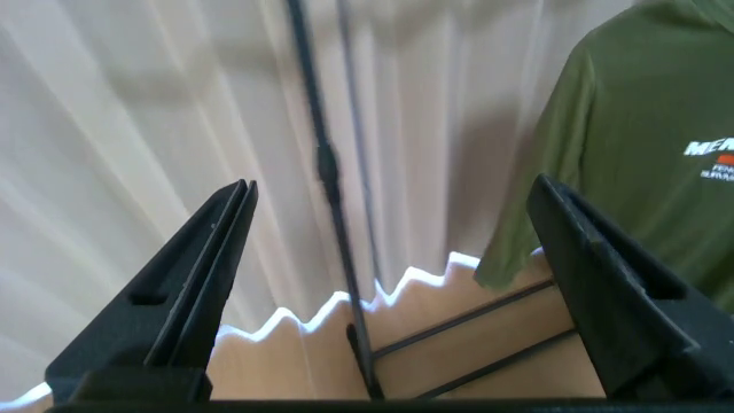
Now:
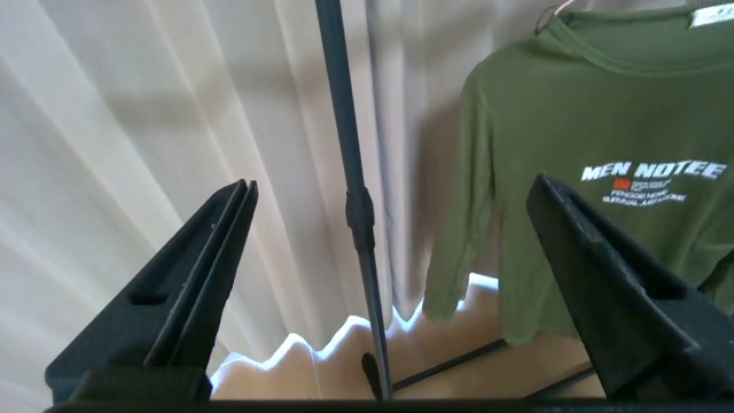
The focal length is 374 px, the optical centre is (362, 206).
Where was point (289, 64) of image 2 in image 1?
[269, 43]
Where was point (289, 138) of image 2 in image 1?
[271, 113]
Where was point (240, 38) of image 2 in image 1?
[224, 20]
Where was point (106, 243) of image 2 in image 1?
[105, 211]
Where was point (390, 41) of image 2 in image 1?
[359, 21]
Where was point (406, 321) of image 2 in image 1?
[389, 295]
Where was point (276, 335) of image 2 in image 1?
[266, 306]
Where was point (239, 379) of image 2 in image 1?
[230, 350]
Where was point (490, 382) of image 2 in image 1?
[466, 349]
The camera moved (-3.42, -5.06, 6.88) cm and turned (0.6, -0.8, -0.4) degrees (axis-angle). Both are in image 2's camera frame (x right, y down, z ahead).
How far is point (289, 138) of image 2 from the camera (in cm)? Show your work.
In image 1: (271, 113)
Lens distortion: small
With the camera's turn undone = (271, 113) rotated by (-0.6, 0.8, 0.4) degrees = (277, 117)
Disparity in y = 117 − 138 = -21 px
Pixels from centre = 117 − 206 = -89 px
Depth = (focal length × move down − pixels from centre × move ahead) ÷ disparity = (374 × (-5.06) − (-89) × 6.88) ÷ (-21) = (-1892.44 − (-612.32)) ÷ (-21) = -1280.12 ÷ (-21) = 61.0 cm
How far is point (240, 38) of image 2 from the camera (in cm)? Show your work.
In image 1: (224, 20)
Lens distortion: small
With the camera's turn undone = (224, 20) rotated by (-0.6, 0.8, 0.4) degrees = (232, 25)
Disparity in y = 25 − 38 = -13 px
Pixels from centre = 25 − 206 = -181 px
Depth = (focal length × move down − pixels from centre × move ahead) ÷ disparity = (374 × (-5.06) − (-181) × 6.88) ÷ (-13) = (-1892.44 − (-1245.28)) ÷ (-13) = -647.16 ÷ (-13) = 49.8 cm
